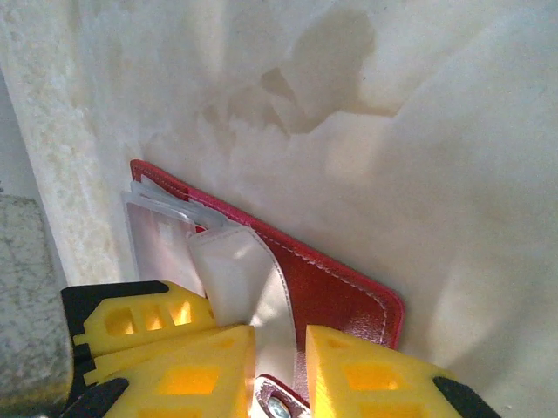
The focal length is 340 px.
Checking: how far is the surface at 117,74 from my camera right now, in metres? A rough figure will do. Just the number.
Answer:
0.18
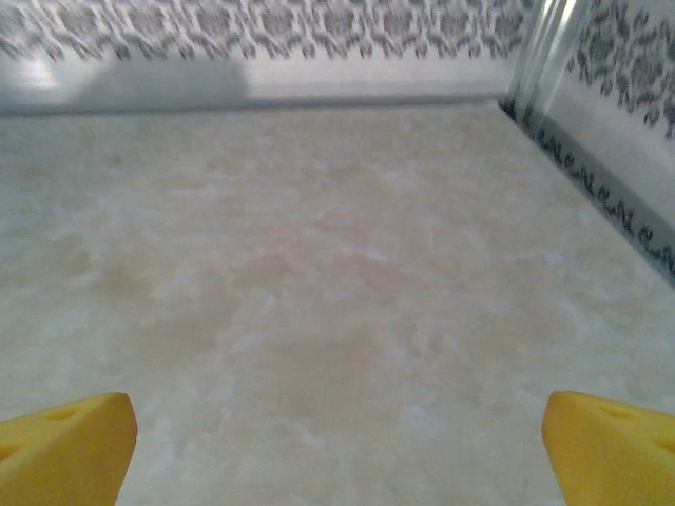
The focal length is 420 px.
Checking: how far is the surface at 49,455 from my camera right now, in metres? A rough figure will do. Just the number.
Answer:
0.07
